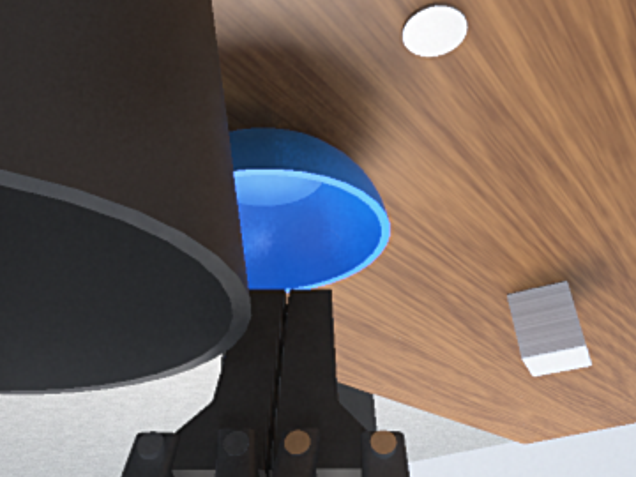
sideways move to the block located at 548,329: Right: 12.7 centimeters
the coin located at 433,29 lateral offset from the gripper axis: Right: 3.9 centimeters
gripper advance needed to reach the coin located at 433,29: 7.9 centimeters
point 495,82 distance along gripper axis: 9.2 centimeters
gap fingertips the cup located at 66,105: 8.2 centimeters
